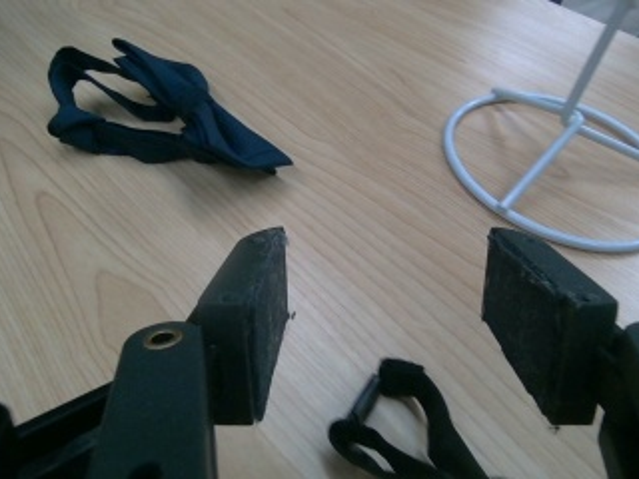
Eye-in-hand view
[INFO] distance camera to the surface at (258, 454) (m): 0.139
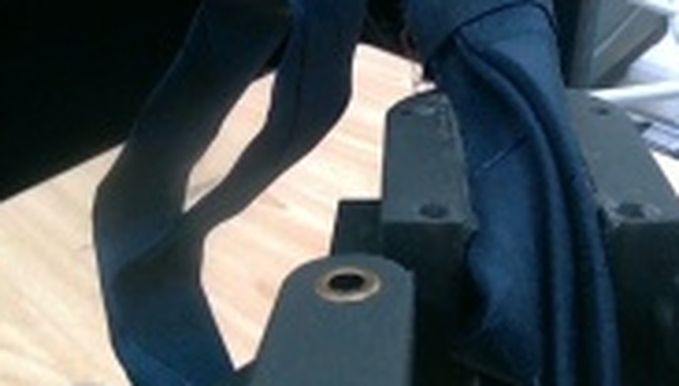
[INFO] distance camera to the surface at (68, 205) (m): 0.476
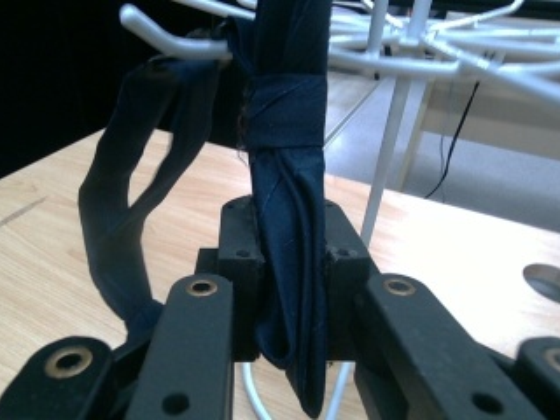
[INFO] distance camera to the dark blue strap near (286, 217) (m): 0.086
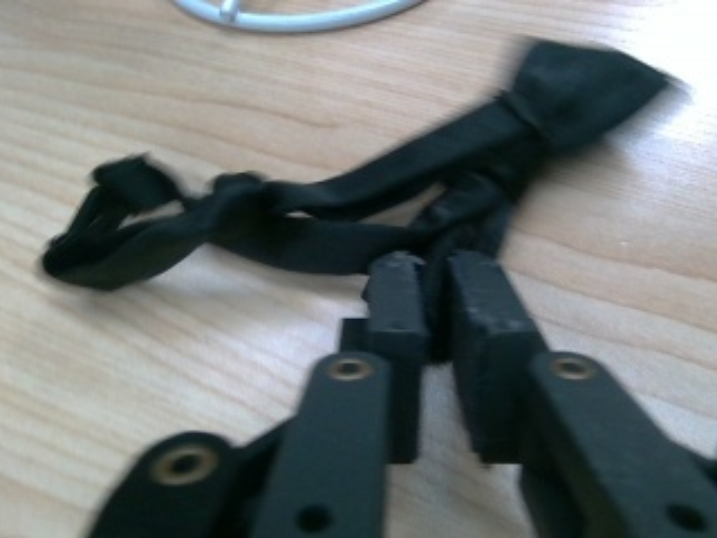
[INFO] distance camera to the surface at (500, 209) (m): 0.109
